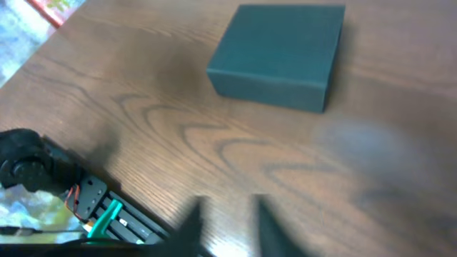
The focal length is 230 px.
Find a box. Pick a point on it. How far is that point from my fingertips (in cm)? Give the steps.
Where the fingertips would meet: at (225, 212), depth ≈ 9.5 cm
Box: at (270, 65), depth ≈ 37.2 cm
Ahead = object depth - fingertip depth = 37.2 - 9.5 = 27.7 cm
Right of the fingertips ≈ 7.1 cm
Down from the fingertips ≈ -13.5 cm
Distance = √(ahead² + right² + down²) = √(27.7² + 7.1² + (-13.5)²) = 31.6 cm
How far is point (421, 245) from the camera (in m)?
0.290
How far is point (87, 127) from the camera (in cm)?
55.5
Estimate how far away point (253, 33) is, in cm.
41.9
